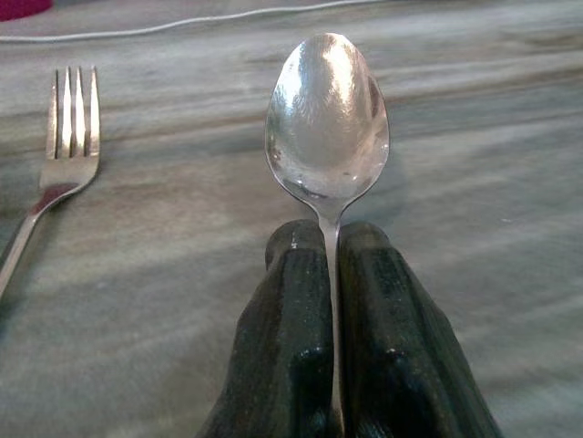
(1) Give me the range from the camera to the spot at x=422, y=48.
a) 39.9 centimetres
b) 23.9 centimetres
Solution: b
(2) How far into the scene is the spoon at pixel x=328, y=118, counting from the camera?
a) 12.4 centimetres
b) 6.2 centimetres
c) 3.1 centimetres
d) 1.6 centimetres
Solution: a
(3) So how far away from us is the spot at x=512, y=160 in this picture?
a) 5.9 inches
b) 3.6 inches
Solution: a
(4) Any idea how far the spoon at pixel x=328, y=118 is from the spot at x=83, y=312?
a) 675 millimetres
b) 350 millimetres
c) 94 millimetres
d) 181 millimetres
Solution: c
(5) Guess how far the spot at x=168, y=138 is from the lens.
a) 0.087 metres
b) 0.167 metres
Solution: b
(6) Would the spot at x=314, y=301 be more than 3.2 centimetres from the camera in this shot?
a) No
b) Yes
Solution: b
